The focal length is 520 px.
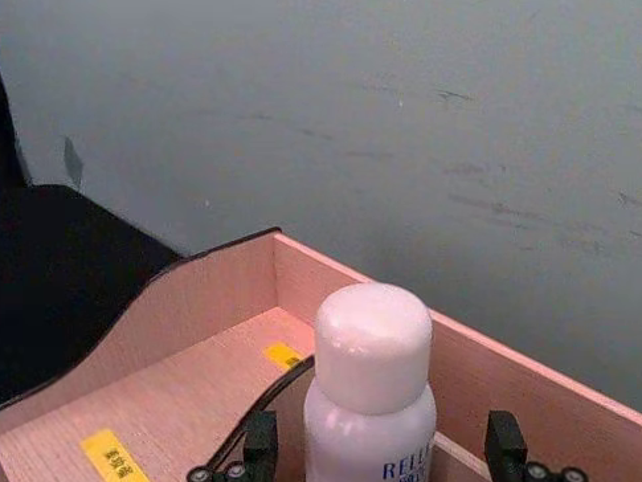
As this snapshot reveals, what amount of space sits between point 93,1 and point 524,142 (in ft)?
1.622

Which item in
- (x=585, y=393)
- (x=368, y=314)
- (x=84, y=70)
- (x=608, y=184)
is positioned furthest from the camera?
(x=84, y=70)

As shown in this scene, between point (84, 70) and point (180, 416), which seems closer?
point (180, 416)

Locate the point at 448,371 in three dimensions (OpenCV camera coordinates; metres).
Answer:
(0.062, 0.064, 0.247)

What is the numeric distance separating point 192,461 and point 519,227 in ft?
0.699

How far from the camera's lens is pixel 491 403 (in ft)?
0.760

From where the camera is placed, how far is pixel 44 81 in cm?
74.3

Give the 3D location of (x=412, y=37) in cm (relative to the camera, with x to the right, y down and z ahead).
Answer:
(5.4, -11.9, 30.5)

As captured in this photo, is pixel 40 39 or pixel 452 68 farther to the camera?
pixel 40 39

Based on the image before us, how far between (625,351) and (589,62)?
0.506ft

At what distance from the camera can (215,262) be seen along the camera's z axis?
31.0 centimetres

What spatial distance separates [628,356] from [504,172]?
123 mm

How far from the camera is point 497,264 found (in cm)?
31.5

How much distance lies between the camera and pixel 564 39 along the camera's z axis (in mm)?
245

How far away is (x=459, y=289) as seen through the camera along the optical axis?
342 mm

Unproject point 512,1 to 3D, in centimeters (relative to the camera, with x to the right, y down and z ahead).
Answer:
(9.6, -11.9, 25.7)

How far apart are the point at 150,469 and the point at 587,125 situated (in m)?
0.263

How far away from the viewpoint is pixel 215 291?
1.040 feet

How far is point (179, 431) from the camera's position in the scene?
0.841 ft

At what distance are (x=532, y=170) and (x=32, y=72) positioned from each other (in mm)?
735

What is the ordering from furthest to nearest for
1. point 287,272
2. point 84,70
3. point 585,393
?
point 84,70 → point 287,272 → point 585,393

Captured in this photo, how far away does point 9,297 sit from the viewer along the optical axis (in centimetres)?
53.2

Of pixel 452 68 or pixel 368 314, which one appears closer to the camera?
pixel 368 314
